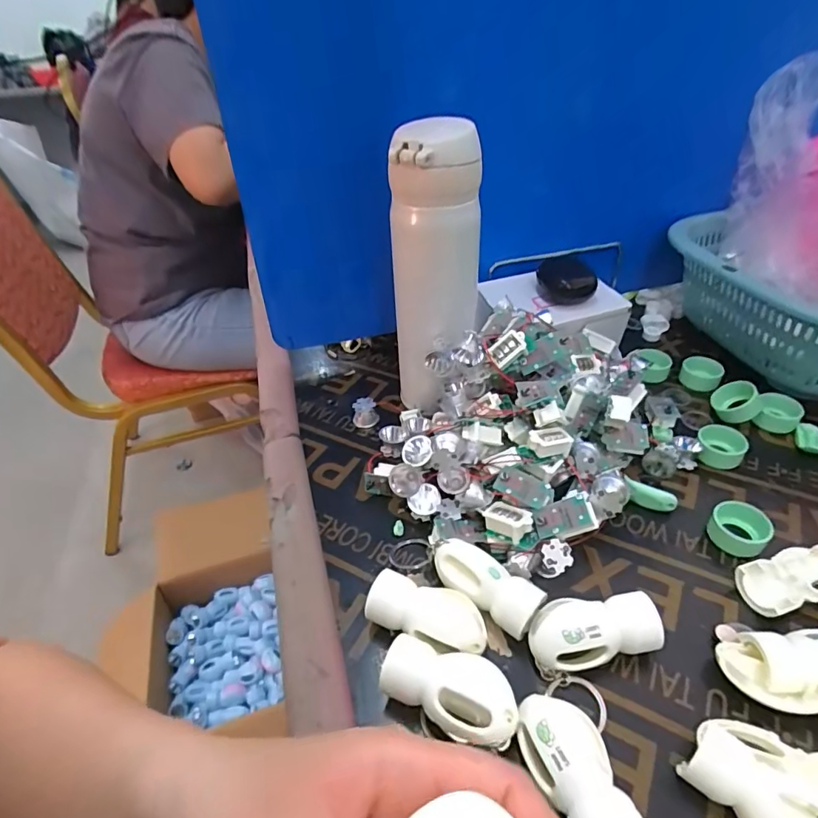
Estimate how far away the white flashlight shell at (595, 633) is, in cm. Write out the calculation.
Endpoints: (527, 643), (662, 620)
True size ≈ 7.3 cm
Size in pixels = √((662 - 527)² + (643 - 620)²) = 137 px
Focal length ≈ 500 px
Distance from the camera = focal length · true size / size in pixels = 500 · 7.3 / 137 = 26.6 cm
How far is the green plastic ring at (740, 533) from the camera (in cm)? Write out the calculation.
Endpoints: (706, 529), (774, 529)
True size ≈ 4.4 cm
Size in pixels = 774 - 706 = 68 px
Distance from the camera = focal length · true size / size in pixels = 500 · 4.4 / 68 = 32.4 cm
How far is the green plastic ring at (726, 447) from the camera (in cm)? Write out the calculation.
Endpoints: (699, 442), (748, 442)
True size ≈ 3.8 cm
Size in pixels = 748 - 699 = 49 px
Distance from the camera = focal length · true size / size in pixels = 500 · 3.8 / 49 = 38.8 cm
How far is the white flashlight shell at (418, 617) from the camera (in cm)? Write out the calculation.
Endpoints: (367, 596), (488, 636)
True size ≈ 7.2 cm
Size in pixels = √((488 - 367)² + (636 - 596)²) = 127 px
Distance from the camera = focal length · true size / size in pixels = 500 · 7.2 / 127 = 28.3 cm
